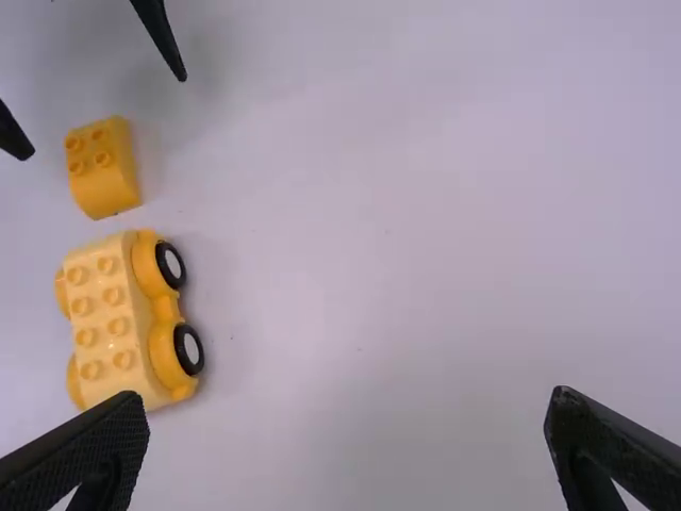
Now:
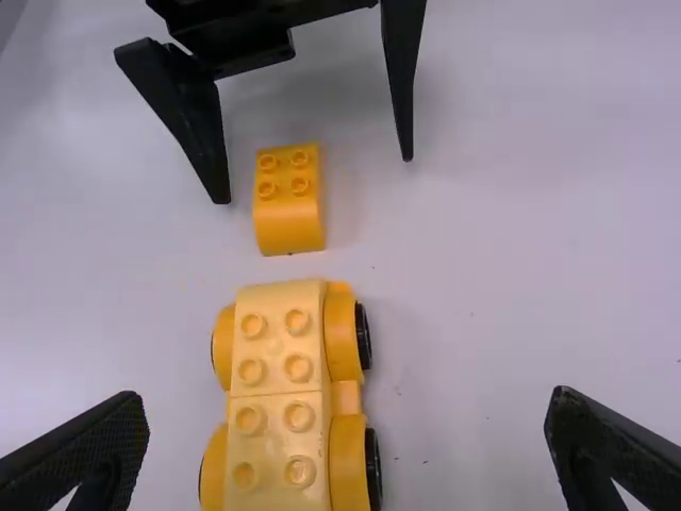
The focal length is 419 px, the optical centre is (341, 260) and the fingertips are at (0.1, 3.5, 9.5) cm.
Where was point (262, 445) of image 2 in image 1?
[96, 350]
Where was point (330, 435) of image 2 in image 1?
[149, 334]
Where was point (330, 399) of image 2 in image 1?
[149, 310]
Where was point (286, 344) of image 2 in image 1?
[102, 282]
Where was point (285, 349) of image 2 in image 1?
[102, 286]
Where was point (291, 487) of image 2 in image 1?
[119, 369]
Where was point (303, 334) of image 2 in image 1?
[112, 273]
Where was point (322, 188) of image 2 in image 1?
[128, 155]
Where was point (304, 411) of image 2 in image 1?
[122, 322]
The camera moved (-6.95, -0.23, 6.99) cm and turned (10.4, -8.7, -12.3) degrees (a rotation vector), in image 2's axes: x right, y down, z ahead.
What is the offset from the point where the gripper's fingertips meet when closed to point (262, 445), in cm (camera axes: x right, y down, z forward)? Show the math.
In image 1: (96, 350)
Lens distortion: small
Corrected for the turn = (96, 350) rotated by (-10.4, 8.7, 12.3) degrees = (146, 376)
Shift in x = 146 - 262 = -116 px
Pixels from centre = 146 - 341 = -195 px
Depth = (focal length * move right - pixels from centre * move ahead) / shift = (419 * (-6.95) - (-195) * 6.99) / (-116) = (-2912.05 - (-1363.05)) / (-116) = -1549 / (-116) = 13.4 cm
Right of the camera = (x - centre x) * depth / focal length = (262 - 341) * 13.4 / 419 = -2.5 cm
Down from the camera = (y - centre y) * depth / focal length = (445 - 260) * 13.4 / 419 = 5.9 cm
From the fingertips = (right, down, depth) - fingertips = (-2.5, 5.9, 13.4) - (0.1, 3.5, 9.5) = (-2.6, 2.4, 3.9) cm
Between the fingers? no
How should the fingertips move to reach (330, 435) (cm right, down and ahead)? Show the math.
In image 1: (149, 334)
Lens distortion: small
Corrected for the turn = (149, 334) rotated by (-10.4, 8.7, 12.3) degrees = (196, 372)
Shift in x = 196 - 330 = -134 px
Pixels from centre = 196 - 341 = -145 px
Depth = (focal length * move right - pixels from centre * move ahead) / shift = (419 * (-6.95) - (-145) * 6.99) / (-134) = (-2912.05 - (-1013.55)) / (-134) = -1898.5 / (-134) = 14.2 cm
Right of the camera = (x - centre x) * depth / focal length = (330 - 341) * 14.2 / 419 = -0.4 cm
Down from the camera = (y - centre y) * depth / focal length = (435 - 260) * 14.2 / 419 = 5.9 cm
From the fingertips = (right, down, depth) - fingertips = (-0.4, 5.9, 14.2) - (0.1, 3.5, 9.5) = (-0.5, 2.4, 4.7) cm
Between the fingers? no
